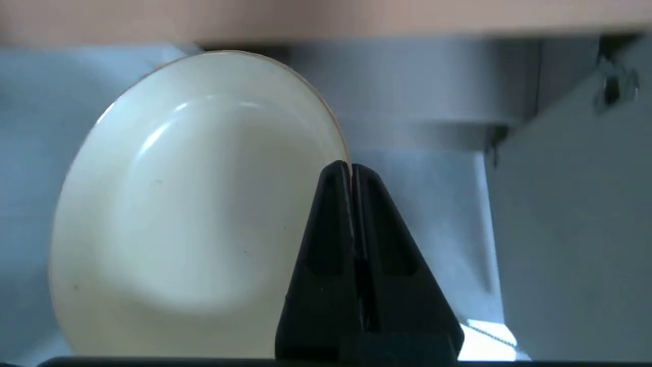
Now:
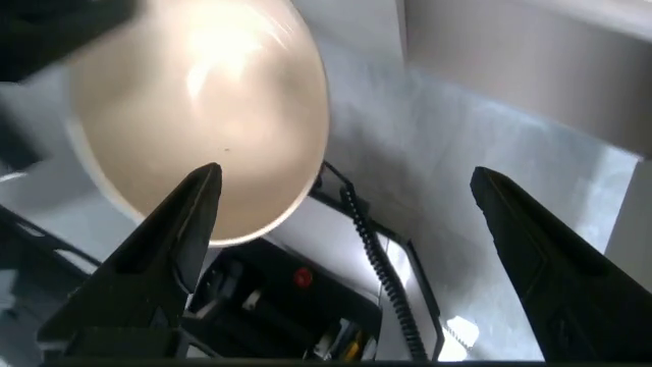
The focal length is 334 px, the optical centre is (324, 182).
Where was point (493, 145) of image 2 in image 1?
[407, 173]
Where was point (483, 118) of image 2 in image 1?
[394, 159]
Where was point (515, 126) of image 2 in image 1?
[416, 157]
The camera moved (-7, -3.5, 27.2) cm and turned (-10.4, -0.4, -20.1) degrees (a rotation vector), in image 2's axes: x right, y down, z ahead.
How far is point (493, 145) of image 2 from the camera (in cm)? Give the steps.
In image 1: (407, 173)
Lens distortion: small
With the camera's turn undone = (407, 173) rotated by (10.4, 0.4, 20.1) degrees = (419, 143)
Disparity in x = 419 − 493 = -74 px
Pixels from centre = 419 − 324 = 95 px
Depth = (focal length × move right − pixels from centre × move ahead) / disparity = (334 × (-7) − 95 × 27.2) / (-74) = (-2338 − 2584) / (-74) = -4922 / (-74) = 66.5 cm
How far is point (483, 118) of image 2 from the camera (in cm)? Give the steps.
In image 1: (394, 159)
Lens distortion: small
With the camera's turn undone = (394, 159) rotated by (10.4, 0.4, 20.1) degrees = (412, 125)
Disparity in x = 412 − 483 = -71 px
Pixels from centre = 412 − 324 = 88 px
Depth = (focal length × move right − pixels from centre × move ahead) / disparity = (334 × (-7) − 88 × 27.2) / (-71) = (-2338 − 2393.6) / (-71) = -4731.6 / (-71) = 66.6 cm
